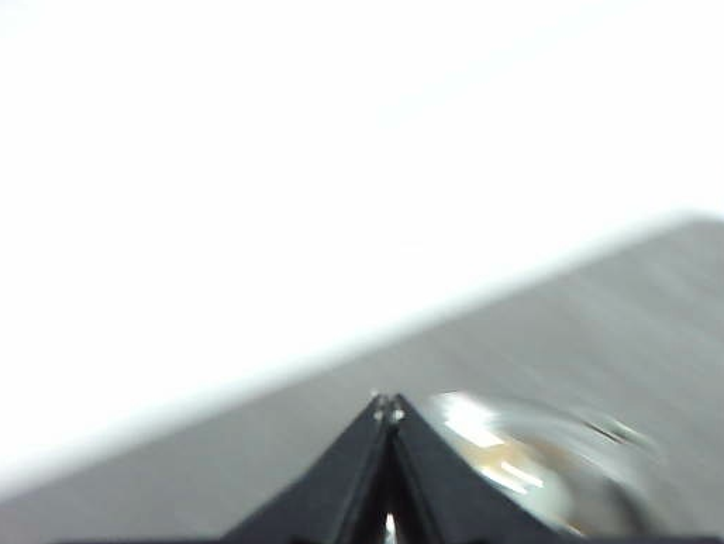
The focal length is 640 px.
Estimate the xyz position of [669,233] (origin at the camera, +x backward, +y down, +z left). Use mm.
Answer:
(-1023, -63, -498)

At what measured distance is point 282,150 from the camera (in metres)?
0.75

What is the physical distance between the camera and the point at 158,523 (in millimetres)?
635

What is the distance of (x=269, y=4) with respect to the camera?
0.65 metres

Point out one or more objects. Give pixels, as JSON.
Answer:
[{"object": "blurred lid", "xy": [547, 462]}]

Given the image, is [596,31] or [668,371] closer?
[668,371]

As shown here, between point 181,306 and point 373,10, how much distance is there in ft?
1.33

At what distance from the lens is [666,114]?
961 mm

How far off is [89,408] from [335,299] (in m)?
0.33

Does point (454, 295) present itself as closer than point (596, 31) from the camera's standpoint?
No

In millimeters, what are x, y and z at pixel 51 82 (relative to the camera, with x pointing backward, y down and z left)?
(-606, -174, 284)

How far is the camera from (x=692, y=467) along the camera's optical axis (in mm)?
600

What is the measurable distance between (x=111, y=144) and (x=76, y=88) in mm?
64

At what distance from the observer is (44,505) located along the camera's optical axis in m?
0.68

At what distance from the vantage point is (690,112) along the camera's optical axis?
0.97m

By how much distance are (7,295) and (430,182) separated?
512 mm

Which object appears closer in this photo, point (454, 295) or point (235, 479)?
point (235, 479)

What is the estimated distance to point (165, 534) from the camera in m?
0.62
